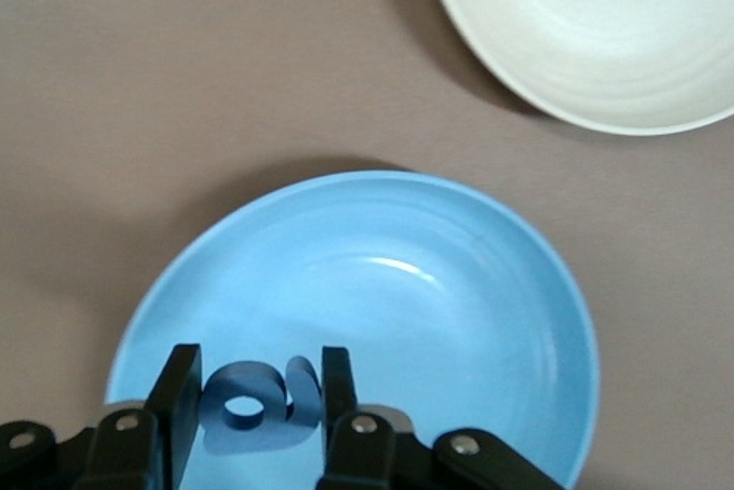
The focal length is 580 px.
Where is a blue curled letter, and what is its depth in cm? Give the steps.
Location: (283, 424)
Edges: (256, 361), (264, 450)
Span in pixels = √((264 - 256)² + (450 - 361)²) = 89 px
True span ≈ 2.4 cm
Depth = focal length × true span / span in pixels = 580 × 2.4 / 89 = 15.6 cm
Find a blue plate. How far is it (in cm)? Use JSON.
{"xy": [404, 268], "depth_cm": 23.8}
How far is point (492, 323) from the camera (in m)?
0.246
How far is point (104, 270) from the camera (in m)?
0.227
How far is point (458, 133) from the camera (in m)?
0.240
